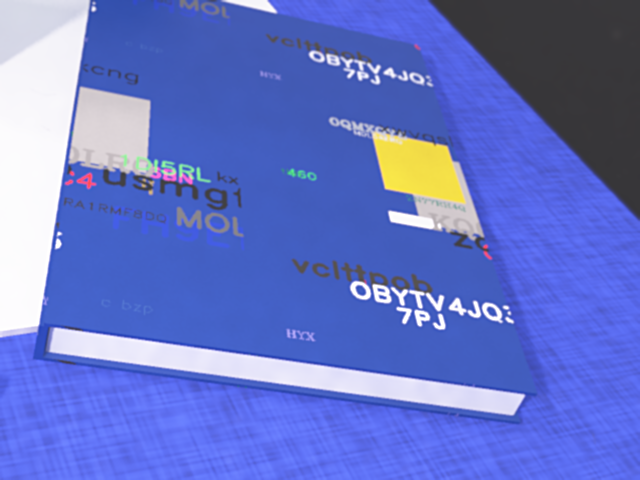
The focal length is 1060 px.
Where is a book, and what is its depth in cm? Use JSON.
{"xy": [272, 217], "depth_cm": 28.4}
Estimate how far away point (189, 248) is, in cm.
26.3
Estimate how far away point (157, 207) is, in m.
0.272
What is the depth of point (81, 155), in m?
0.280
